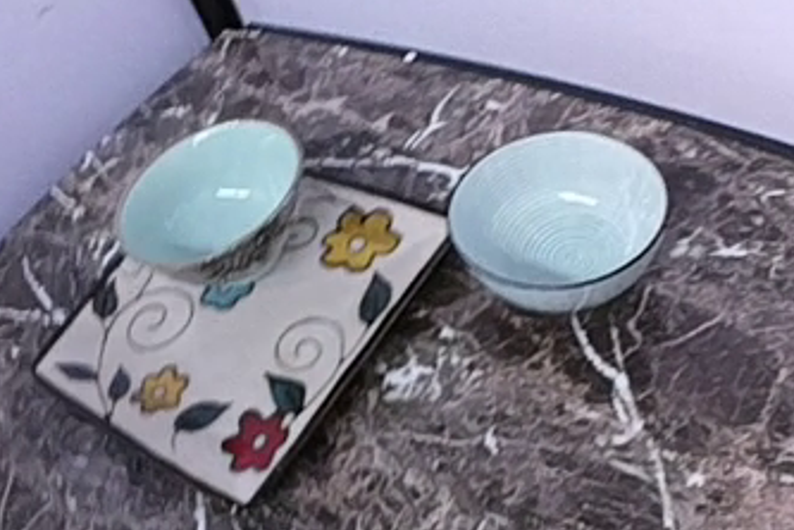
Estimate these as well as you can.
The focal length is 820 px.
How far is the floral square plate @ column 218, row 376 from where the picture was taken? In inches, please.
Approximately 18.0 inches

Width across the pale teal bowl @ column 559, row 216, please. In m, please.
Approximately 0.108 meters

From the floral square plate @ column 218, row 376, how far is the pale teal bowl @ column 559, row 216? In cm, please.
Approximately 20.9 centimeters

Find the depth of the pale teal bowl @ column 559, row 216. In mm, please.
Approximately 433 millimeters

